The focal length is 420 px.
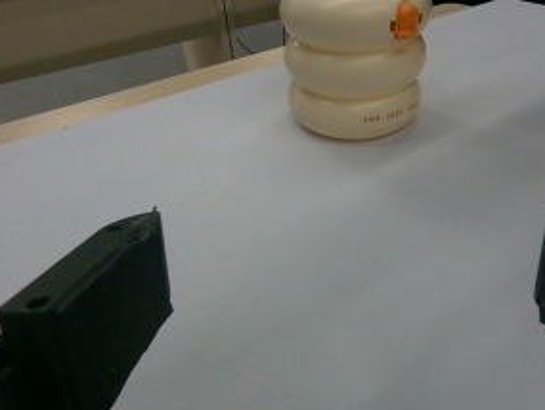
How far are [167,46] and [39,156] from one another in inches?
58.16

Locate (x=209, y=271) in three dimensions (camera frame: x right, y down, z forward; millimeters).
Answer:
(-32, 35, 224)

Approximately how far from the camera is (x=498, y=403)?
15.2cm

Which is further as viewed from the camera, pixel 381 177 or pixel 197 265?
pixel 381 177

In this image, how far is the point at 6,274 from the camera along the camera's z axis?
237 mm

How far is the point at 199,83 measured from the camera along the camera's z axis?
1.495 feet

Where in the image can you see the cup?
(354, 56)

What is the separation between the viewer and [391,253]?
0.717ft

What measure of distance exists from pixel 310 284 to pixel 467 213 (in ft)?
0.350

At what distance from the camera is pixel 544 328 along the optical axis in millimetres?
173

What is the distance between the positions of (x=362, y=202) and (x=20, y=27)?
1.565 m

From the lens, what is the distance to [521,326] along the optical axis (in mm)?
176

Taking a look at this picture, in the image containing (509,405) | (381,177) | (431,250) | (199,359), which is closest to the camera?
(509,405)

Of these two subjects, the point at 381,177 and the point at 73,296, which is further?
the point at 381,177

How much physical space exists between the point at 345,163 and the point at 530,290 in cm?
14.3

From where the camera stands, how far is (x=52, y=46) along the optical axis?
1498 mm

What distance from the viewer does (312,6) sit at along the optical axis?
25.8 centimetres

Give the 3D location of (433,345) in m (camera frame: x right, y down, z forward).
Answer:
(0.070, 0.061, 0.175)
